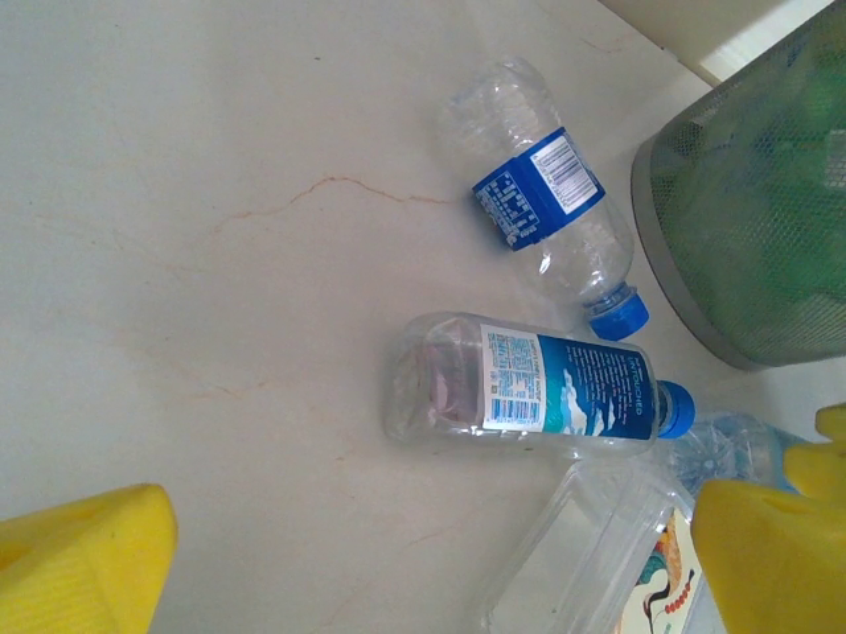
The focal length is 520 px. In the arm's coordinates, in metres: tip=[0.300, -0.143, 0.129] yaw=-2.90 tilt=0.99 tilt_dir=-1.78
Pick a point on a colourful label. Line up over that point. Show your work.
Colourful label: pixel (670, 575)
Spot straight below the gripper: (252, 524)
Error right in the picture ~ 0.144 m
Error up in the picture ~ -0.018 m
Picture right, in the arm's axes = (cos(yaw), sin(yaw)) = (cos(-2.90), sin(-2.90)) = (-0.971, -0.239)
Picture up, in the arm's axes = (-sin(yaw), cos(yaw)) = (0.239, -0.971)
Move = error right * picture right + error up * picture up = 0.144 * (-0.971, -0.239) + (-0.018) * (0.239, -0.971) = (-0.144, -0.017) m
New position = tip + move = (0.300, -0.143) + (-0.144, -0.017) = (0.156, -0.160) m
Length of the move = sqrt((-0.144)**2 + (-0.017)**2) = 0.145 m
Lined up before moving (within 0.02 m)? 0.145 >= 0.02, so no
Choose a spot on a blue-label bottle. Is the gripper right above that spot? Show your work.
Blue-label bottle: pixel (529, 383)
Spot straight below the gripper: (252, 524)
Error right in the picture ~ 0.086 m
Error up in the picture ~ 0.051 m
Picture right, in the arm's axes = (cos(yaw), sin(yaw)) = (cos(-2.90), sin(-2.90)) = (-0.971, -0.239)
Picture up, in the arm's axes = (-sin(yaw), cos(yaw)) = (0.239, -0.971)
Move = error right * picture right + error up * picture up = 0.086 * (-0.971, -0.239) + 0.051 * (0.239, -0.971) = (-0.071, -0.070) m
New position = tip + move = (0.300, -0.143) + (-0.071, -0.070) = (0.229, -0.213) m
Length of the move = sqrt((-0.071)**2 + (-0.070)**2) = 0.100 m
Lined up (within 0.02 m)? 0.100 >= 0.02, so no
